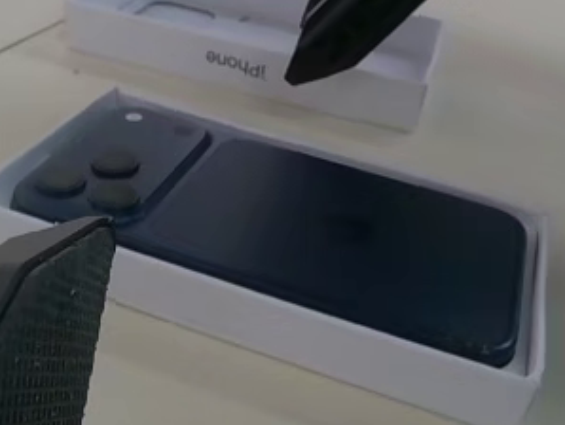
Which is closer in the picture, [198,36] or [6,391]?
[6,391]

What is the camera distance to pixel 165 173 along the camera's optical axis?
254 mm

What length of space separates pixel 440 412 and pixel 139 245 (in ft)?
0.33

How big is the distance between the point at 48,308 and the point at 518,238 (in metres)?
0.20

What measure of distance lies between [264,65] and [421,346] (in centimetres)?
18.9

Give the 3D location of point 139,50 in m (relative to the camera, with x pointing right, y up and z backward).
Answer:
(-0.071, 0.081, -0.370)

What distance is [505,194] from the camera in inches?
12.60

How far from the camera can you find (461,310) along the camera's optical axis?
21.8 centimetres

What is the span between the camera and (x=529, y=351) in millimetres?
216

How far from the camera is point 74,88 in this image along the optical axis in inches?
13.73

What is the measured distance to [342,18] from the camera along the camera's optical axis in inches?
12.05

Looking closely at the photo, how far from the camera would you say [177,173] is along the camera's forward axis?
258 millimetres

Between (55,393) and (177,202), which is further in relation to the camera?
(177,202)

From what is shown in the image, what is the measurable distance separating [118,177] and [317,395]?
0.315 ft

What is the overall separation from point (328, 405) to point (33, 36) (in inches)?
10.78

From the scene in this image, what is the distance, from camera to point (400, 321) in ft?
0.69

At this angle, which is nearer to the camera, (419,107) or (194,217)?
(194,217)

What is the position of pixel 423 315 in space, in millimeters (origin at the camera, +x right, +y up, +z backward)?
(40, -29, -214)

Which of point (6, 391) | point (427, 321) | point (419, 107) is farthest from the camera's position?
point (419, 107)

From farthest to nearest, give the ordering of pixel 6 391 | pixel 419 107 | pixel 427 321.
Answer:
pixel 419 107, pixel 427 321, pixel 6 391

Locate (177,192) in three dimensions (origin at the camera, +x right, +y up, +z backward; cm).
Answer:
(-3.5, 0.7, -25.1)

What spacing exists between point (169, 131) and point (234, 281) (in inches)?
3.25

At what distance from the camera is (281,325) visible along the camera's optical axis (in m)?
0.21
